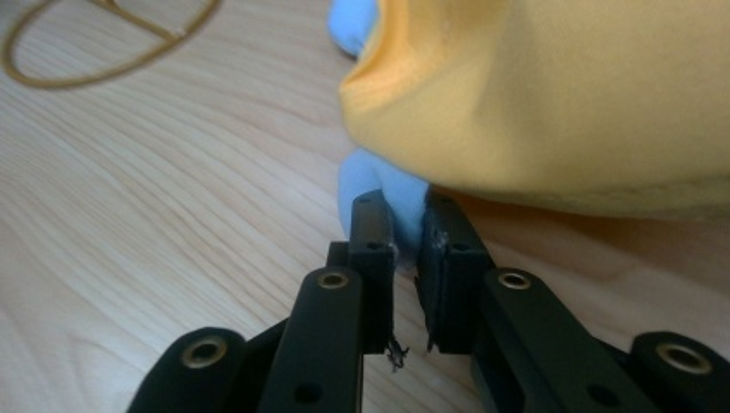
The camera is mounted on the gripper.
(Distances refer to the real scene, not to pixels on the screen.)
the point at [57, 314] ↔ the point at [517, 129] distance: 7.0 inches
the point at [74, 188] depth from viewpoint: 7.1 inches
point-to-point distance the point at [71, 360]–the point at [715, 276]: 8.7 inches
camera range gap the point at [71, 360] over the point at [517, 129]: 1.6 inches
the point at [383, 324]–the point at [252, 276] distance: 3.1 inches
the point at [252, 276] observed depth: 5.6 inches
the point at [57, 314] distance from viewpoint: 5.7 inches
